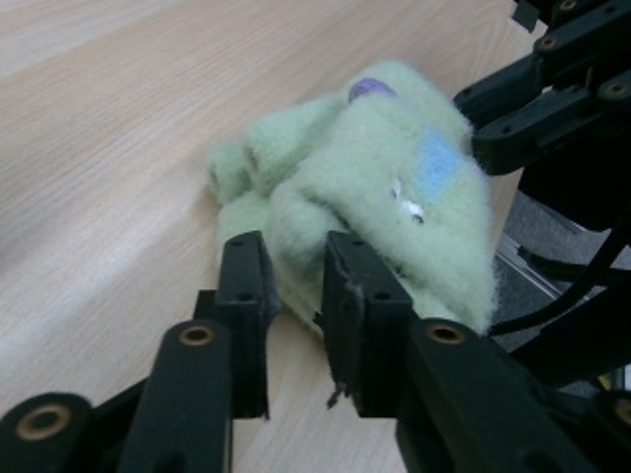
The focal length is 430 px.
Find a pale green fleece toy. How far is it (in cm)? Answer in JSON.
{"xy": [353, 164], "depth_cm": 10.1}
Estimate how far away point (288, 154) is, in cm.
11.7
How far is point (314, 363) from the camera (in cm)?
13.9
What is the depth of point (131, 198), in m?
0.144
